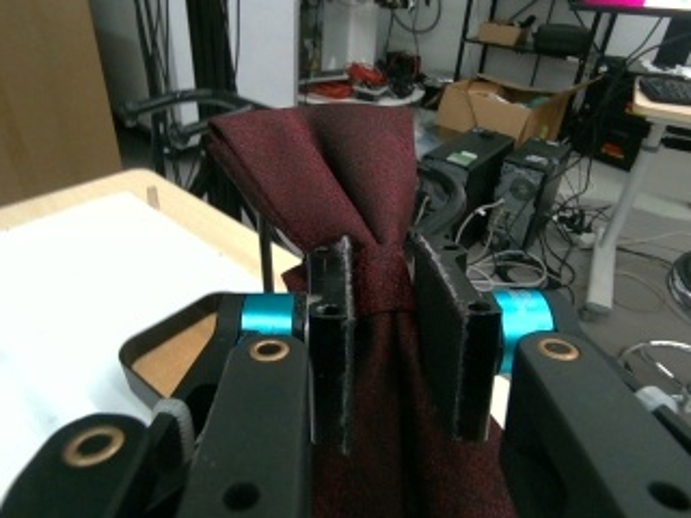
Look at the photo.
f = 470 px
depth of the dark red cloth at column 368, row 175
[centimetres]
It's roughly 12.9 cm from the lens.

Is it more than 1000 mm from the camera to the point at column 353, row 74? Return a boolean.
True

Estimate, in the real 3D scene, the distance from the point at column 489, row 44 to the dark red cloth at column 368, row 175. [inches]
It comes to 115.3 in.

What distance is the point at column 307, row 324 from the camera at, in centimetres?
Around 7.9 cm.

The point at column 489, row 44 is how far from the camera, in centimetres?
Approximately 267.5 cm.

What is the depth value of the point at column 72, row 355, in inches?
Depth: 13.7 in.

